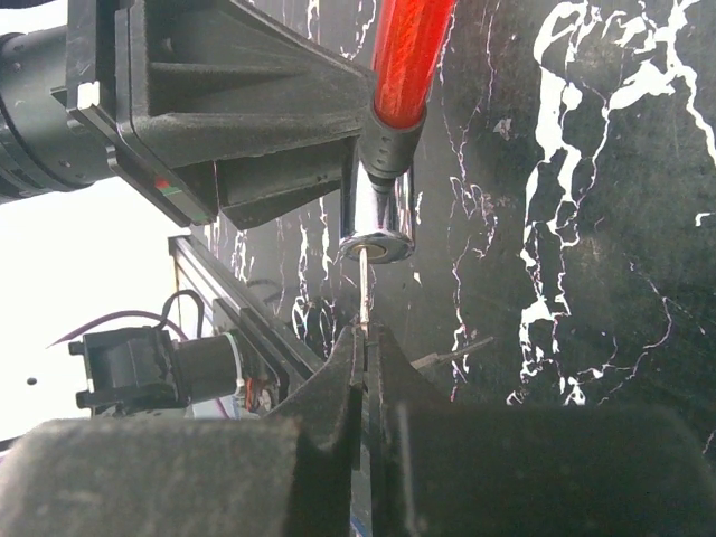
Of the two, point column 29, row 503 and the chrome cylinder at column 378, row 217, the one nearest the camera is point column 29, row 503.
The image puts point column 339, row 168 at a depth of 18.4 cm.
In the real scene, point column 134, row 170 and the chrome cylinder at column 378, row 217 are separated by 8.3 cm, point to point.
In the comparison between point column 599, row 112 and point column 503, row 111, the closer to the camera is point column 599, row 112.
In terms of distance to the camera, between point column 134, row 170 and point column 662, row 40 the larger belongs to point column 134, row 170.
